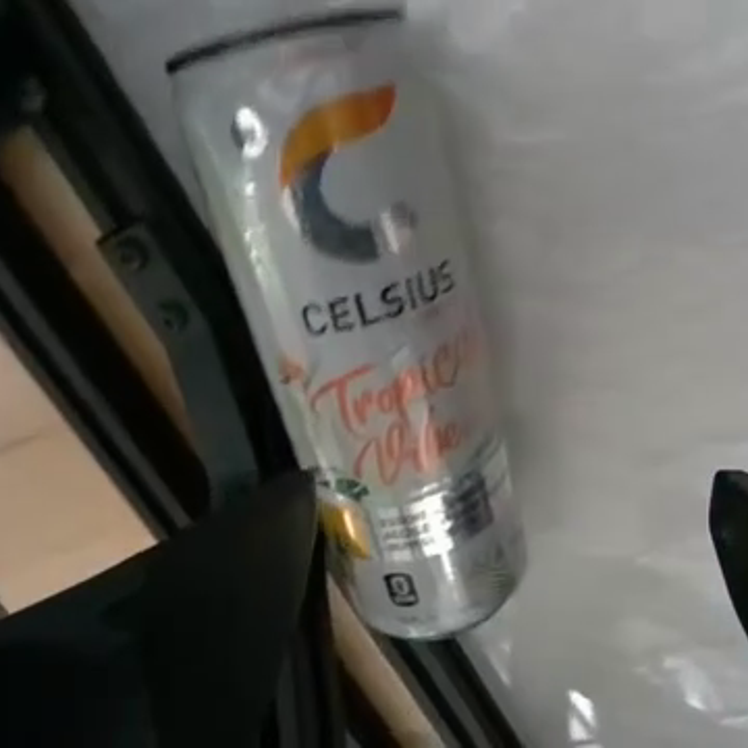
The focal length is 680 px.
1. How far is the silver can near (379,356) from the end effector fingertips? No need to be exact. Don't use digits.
two inches
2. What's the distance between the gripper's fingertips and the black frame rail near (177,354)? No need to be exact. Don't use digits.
four inches
